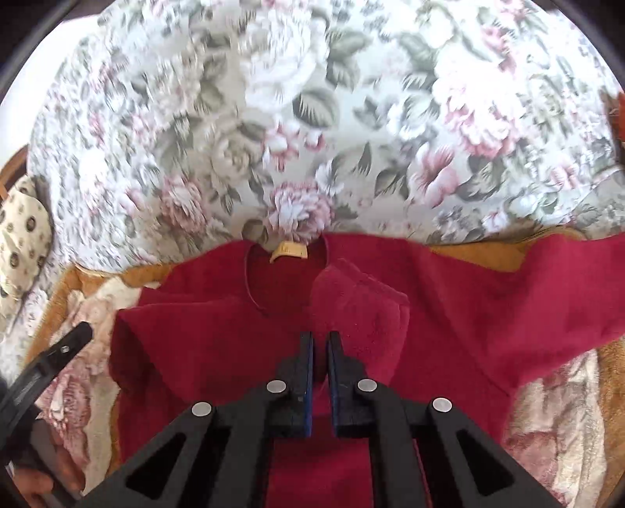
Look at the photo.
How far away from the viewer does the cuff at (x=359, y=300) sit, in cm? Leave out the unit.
14.0
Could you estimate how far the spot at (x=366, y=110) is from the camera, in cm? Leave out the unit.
19.4
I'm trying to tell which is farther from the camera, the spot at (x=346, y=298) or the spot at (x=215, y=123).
spot at (x=215, y=123)
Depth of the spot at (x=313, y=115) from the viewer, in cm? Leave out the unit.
20.4
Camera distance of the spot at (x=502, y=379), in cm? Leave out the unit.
12.7
